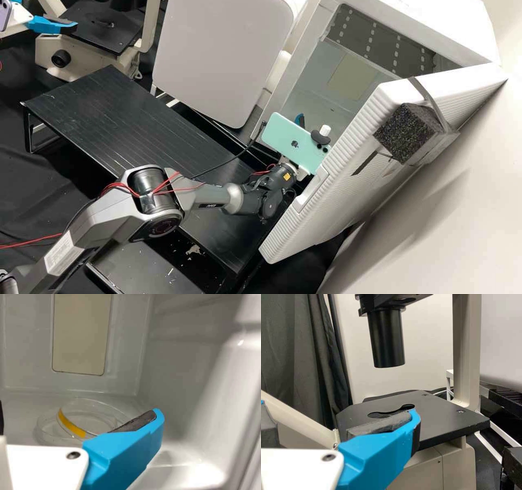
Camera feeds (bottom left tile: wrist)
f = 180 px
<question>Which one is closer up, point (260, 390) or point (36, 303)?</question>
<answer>point (260, 390)</answer>
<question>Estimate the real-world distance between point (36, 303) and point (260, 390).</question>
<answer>13.4 inches</answer>
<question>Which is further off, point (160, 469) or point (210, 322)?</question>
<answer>point (210, 322)</answer>
